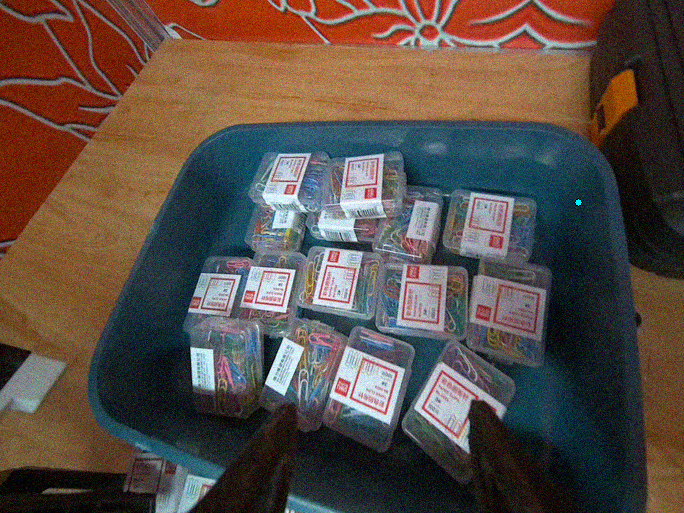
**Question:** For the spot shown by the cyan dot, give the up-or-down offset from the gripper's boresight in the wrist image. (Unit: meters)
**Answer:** up: 0.026

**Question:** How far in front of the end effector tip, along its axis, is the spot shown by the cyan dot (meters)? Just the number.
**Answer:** 0.140

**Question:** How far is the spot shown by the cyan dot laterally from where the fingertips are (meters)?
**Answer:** right: 0.139

